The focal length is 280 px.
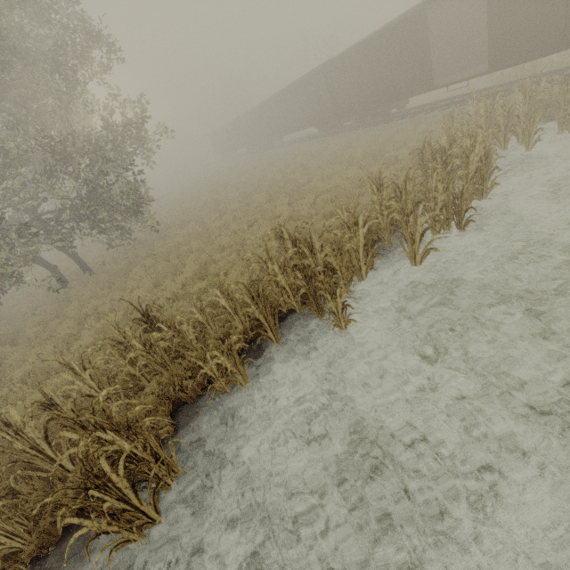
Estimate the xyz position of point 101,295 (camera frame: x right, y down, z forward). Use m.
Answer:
(-7.92, 0.44, 12.33)

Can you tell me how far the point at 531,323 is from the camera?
455cm

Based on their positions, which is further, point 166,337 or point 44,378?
point 44,378

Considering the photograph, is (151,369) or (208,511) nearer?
(208,511)

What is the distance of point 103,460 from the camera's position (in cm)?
323

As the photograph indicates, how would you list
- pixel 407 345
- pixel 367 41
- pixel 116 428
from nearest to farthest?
pixel 116 428 < pixel 407 345 < pixel 367 41

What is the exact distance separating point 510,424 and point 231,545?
150 inches

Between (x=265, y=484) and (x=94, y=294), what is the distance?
11988 mm

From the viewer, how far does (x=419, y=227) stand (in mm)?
5750

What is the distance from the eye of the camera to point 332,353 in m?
5.39

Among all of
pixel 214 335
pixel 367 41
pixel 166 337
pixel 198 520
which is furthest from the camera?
pixel 367 41

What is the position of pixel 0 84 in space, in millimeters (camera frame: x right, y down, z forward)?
(-10281, -7256, 10297)

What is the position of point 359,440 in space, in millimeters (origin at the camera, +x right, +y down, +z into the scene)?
(1052, 2198, 4031)

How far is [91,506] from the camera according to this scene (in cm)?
323

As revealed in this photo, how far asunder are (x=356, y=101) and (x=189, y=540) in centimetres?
2354

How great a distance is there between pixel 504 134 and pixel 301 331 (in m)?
9.91

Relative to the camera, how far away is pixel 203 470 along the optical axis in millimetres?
4363

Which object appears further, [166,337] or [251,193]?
[251,193]

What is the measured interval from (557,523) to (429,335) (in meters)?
2.65

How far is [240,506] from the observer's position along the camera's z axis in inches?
152

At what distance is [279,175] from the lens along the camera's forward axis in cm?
1989

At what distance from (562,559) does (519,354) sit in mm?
2392

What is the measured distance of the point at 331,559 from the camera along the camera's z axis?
314cm
